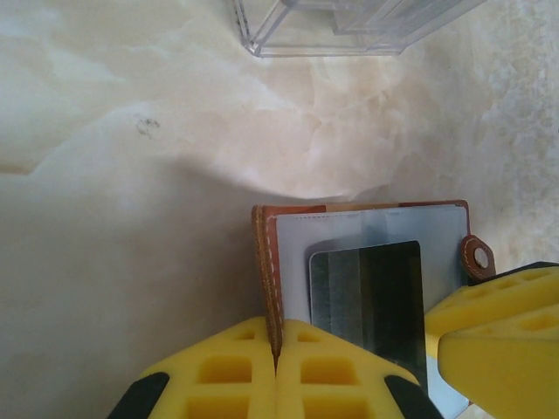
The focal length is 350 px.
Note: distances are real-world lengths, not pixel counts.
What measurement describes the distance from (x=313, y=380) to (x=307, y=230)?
49 mm

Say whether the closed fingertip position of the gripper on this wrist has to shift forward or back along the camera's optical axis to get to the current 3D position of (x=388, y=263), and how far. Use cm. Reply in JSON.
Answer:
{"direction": "forward", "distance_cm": 3.4}

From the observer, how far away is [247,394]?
5.8 cm

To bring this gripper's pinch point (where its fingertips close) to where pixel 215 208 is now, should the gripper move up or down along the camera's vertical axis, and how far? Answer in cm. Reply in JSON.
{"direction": "up", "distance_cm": 3.5}

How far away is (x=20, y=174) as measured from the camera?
0.236ft

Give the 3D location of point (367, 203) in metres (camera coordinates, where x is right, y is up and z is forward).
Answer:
(0.040, 0.004, 0.147)

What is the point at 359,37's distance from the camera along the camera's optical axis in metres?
0.15

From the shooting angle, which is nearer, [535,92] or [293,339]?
[293,339]

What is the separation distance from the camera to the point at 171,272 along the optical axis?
9.2 cm

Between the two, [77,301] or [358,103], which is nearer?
[77,301]

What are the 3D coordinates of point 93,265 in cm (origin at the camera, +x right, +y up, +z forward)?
(-4.2, -1.2, 8.0)

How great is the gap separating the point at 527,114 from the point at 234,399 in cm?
36.1

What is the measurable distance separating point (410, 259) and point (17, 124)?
13.0 centimetres

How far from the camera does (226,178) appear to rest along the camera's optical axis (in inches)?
4.09

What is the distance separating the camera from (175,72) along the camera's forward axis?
95mm

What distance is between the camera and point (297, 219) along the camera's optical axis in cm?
11.0

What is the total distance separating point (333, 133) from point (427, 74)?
9.2 cm

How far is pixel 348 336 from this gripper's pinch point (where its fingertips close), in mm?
33

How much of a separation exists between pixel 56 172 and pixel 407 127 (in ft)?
0.50

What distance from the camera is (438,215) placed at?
0.520 ft

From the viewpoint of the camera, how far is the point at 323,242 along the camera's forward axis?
0.12 meters

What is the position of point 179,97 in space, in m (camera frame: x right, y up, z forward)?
(-0.026, 0.032, 0.095)

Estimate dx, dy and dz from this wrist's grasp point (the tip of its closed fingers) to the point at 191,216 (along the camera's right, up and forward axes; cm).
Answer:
(-2.4, 3.3, 0.2)

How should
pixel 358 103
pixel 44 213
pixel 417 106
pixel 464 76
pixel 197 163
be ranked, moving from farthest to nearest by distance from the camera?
pixel 464 76 > pixel 417 106 > pixel 358 103 > pixel 197 163 > pixel 44 213

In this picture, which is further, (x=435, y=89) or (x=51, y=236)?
(x=435, y=89)

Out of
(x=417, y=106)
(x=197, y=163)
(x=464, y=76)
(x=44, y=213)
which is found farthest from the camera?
(x=464, y=76)

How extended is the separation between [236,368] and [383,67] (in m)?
0.15
